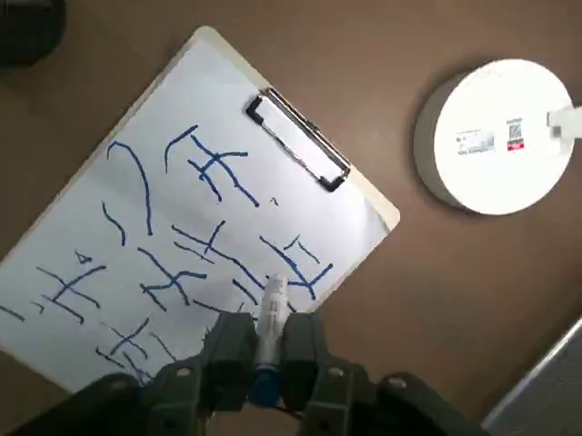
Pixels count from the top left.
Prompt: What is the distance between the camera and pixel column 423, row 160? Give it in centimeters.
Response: Depth: 28 cm.

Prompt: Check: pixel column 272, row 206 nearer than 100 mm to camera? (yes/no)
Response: no

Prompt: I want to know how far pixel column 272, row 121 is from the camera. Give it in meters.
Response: Maybe 0.27 m.

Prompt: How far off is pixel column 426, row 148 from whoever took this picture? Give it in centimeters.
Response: Roughly 27 cm from the viewpoint.

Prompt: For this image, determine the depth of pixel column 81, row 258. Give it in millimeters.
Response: Looks like 282 mm.

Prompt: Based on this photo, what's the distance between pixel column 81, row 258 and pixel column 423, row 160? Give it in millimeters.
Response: Close to 287 mm.

